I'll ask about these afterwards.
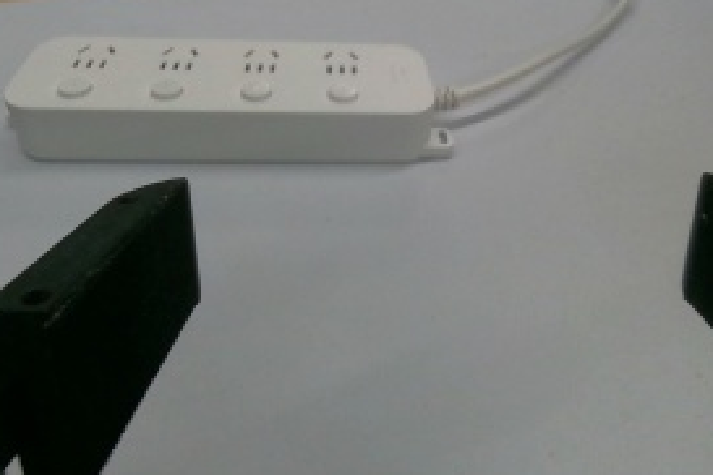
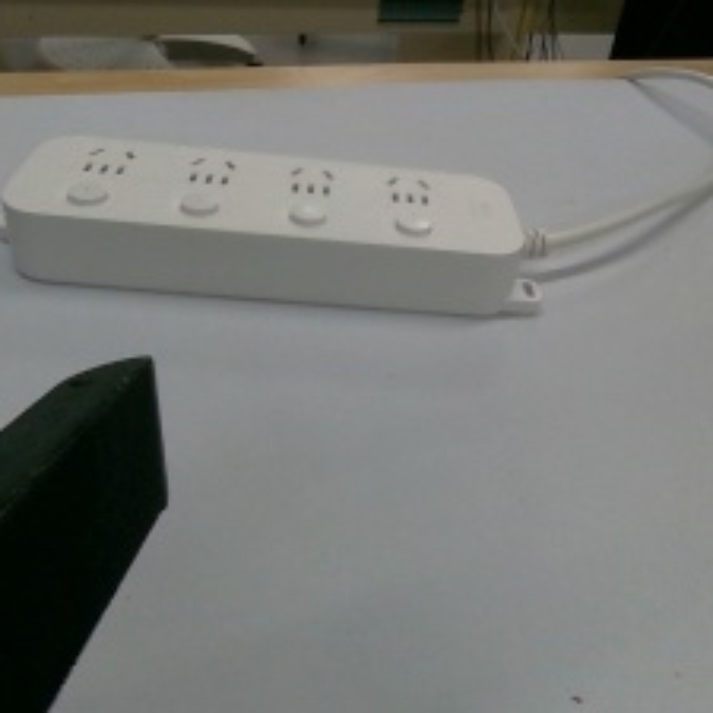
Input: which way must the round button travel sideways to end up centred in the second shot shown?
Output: right
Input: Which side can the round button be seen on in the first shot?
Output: left
